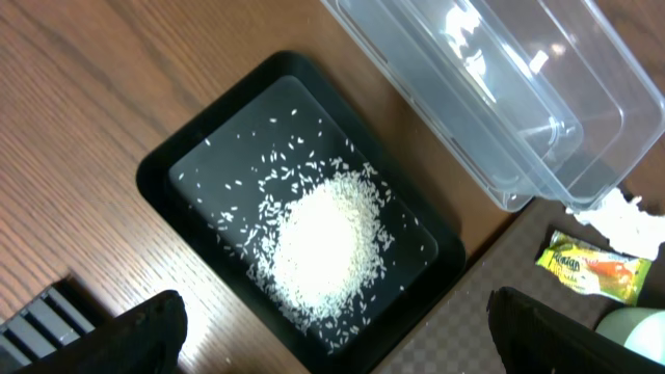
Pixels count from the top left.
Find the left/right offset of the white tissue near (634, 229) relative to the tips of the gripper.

0.344 m to the right

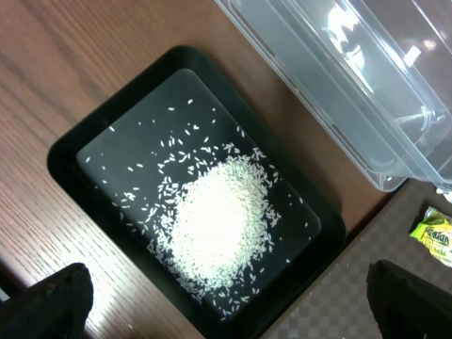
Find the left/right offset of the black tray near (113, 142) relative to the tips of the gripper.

0.122 m to the left

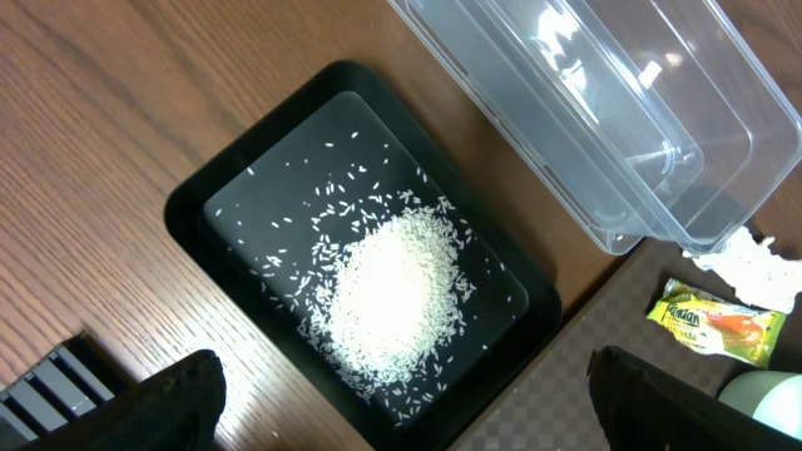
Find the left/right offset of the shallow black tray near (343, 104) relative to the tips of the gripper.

0.049 m to the left

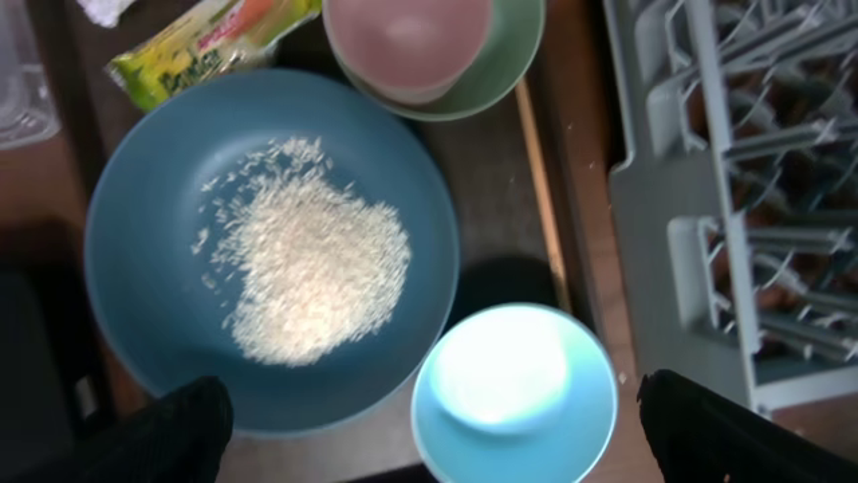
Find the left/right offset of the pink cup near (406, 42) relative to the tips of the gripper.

0.012 m to the left

